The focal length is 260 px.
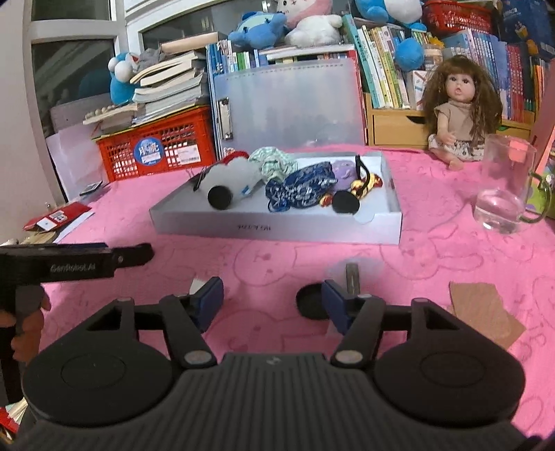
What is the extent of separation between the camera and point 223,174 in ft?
1.257

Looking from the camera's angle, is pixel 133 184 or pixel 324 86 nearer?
pixel 324 86

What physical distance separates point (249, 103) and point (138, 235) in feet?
1.249

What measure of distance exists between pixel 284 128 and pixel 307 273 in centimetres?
42.1

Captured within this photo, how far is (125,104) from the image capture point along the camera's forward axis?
1.973ft

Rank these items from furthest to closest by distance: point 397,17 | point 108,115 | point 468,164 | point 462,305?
point 108,115
point 397,17
point 468,164
point 462,305

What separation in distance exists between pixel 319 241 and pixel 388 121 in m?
0.413

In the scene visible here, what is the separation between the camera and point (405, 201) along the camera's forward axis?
312 mm

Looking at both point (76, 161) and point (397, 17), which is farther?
point (76, 161)

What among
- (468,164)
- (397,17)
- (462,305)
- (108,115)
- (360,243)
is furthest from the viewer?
(108,115)

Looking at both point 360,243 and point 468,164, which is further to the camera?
point 468,164

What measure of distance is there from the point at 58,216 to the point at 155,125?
0.329 meters

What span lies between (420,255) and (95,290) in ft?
1.126

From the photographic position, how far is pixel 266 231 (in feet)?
0.884

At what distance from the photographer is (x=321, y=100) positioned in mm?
520

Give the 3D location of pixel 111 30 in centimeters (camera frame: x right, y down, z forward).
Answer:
(-57.9, -67.9, 59.1)

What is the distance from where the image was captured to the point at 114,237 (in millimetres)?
340

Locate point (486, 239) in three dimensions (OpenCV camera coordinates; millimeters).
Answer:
(231, 20, 210)

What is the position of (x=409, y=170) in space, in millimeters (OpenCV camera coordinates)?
(237, -88, 405)

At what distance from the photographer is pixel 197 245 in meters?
0.290

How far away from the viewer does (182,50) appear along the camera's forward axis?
0.521 metres

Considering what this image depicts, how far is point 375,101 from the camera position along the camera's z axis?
538mm

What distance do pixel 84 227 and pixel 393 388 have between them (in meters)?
0.525
